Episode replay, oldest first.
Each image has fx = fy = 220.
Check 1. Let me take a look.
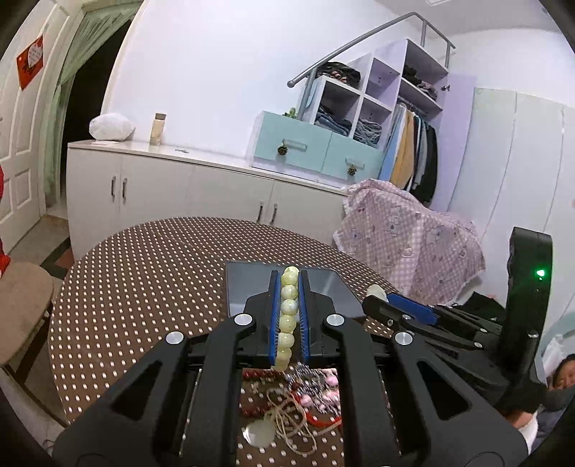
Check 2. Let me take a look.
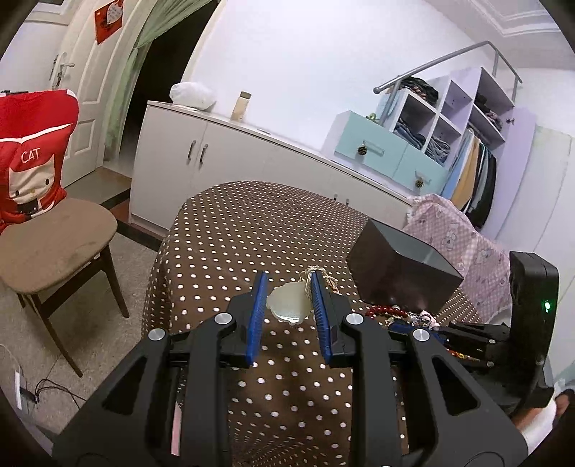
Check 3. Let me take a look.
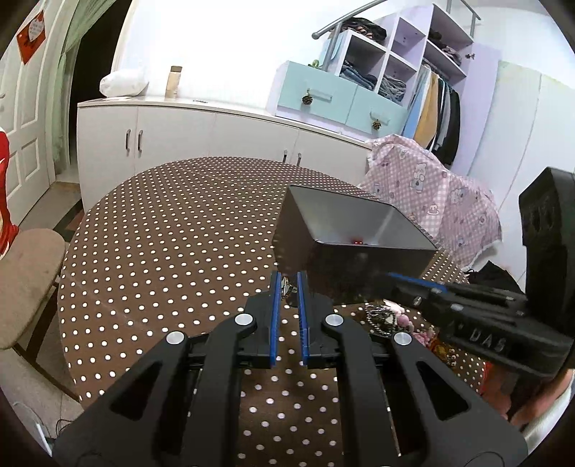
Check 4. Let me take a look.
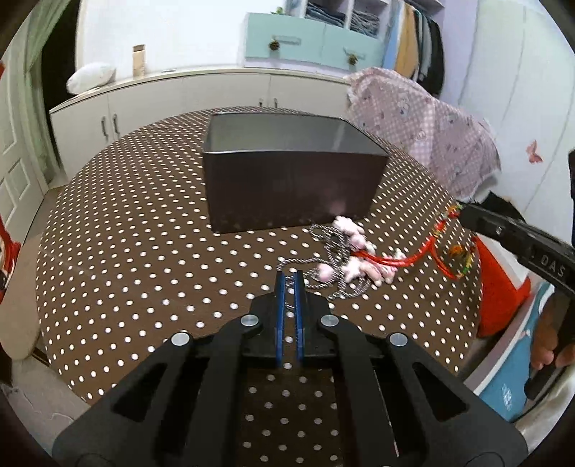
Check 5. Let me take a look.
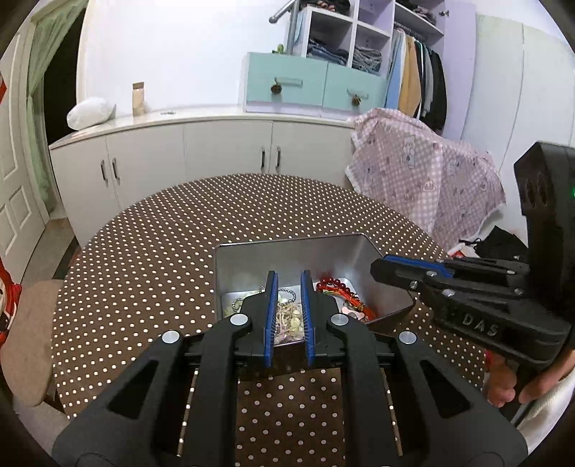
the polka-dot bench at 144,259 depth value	22.6 centimeters
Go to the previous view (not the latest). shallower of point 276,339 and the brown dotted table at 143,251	point 276,339
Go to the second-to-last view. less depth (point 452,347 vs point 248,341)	point 248,341
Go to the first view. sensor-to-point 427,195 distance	128.5 centimeters
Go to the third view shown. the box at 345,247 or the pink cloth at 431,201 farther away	the pink cloth
